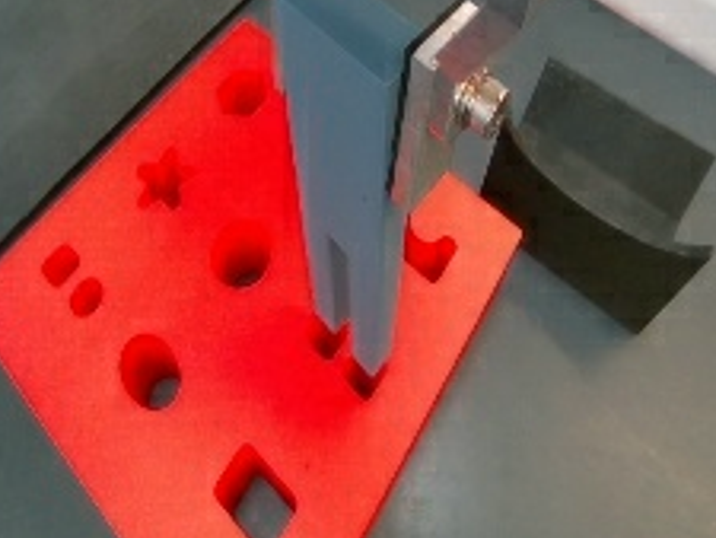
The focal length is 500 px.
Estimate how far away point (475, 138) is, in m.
0.380
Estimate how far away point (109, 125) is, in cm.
38.1
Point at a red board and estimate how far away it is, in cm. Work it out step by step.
Location: (176, 256)
Edge pixels: (92, 168), (396, 472)
Span in the image = √((396 − 92)² + (472 − 168)²) = 430 px
True span ≈ 22.5 cm
Depth = focal length × true span ÷ span in the image = 500 × 22.5 ÷ 430 = 26.2 cm
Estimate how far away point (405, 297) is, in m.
0.272
